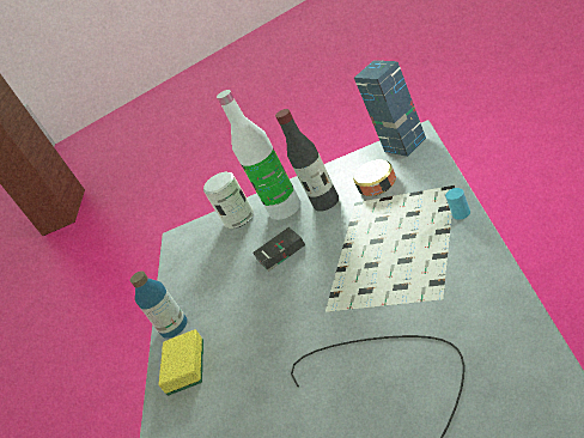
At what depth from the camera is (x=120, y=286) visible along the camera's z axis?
8.873 feet

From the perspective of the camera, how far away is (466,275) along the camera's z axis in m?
1.120

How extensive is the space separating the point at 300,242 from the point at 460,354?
448 mm

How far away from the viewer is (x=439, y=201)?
129.4 cm

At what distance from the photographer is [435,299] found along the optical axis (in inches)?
43.63

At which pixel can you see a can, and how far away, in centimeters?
[375, 177], 138.1 centimeters

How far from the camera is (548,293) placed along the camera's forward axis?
1805 millimetres

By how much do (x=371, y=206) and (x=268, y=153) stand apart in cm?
23.5

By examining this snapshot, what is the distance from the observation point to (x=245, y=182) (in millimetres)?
2929

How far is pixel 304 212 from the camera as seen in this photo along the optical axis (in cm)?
145.5

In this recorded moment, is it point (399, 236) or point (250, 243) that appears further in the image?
point (250, 243)

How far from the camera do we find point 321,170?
138.3 cm

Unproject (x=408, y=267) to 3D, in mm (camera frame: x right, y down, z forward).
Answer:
(204, 84, 1191)

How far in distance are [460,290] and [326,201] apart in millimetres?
402

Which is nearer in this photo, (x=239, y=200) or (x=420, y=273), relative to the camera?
(x=420, y=273)

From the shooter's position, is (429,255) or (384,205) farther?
(384,205)

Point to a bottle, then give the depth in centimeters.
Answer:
(158, 305), 127.4 centimeters

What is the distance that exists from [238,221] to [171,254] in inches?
6.93

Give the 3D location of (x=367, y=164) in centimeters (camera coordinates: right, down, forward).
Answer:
(16.0, -11.5, 143.0)
